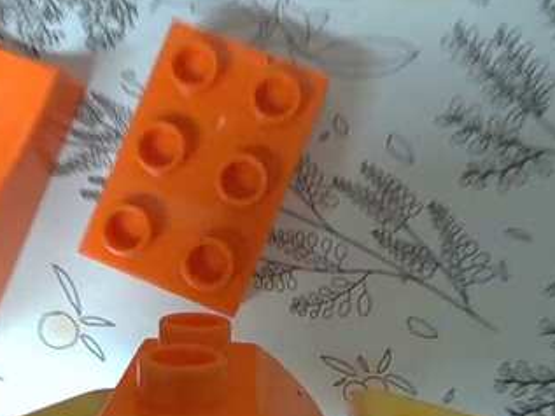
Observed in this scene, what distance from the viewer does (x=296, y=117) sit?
0.12m

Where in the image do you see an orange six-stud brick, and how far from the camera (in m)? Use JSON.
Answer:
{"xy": [205, 163], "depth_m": 0.125}

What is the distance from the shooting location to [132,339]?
0.14m

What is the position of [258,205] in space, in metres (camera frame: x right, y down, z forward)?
(-0.004, -0.001, 0.125)

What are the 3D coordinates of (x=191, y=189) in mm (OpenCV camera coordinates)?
(-16, -3, 125)

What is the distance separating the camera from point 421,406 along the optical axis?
0.285ft

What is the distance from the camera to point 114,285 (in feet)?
0.47

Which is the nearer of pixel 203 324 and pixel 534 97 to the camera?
pixel 203 324

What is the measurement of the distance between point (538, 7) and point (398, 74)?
0.106 ft

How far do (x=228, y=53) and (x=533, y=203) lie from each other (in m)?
0.07

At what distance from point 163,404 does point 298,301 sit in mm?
73

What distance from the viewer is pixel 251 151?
0.12m

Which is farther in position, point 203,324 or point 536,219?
point 536,219

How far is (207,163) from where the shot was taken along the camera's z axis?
4.93 inches

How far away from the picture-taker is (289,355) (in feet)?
0.47

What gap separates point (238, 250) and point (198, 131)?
0.91 inches

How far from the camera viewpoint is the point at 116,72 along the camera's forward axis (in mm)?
146
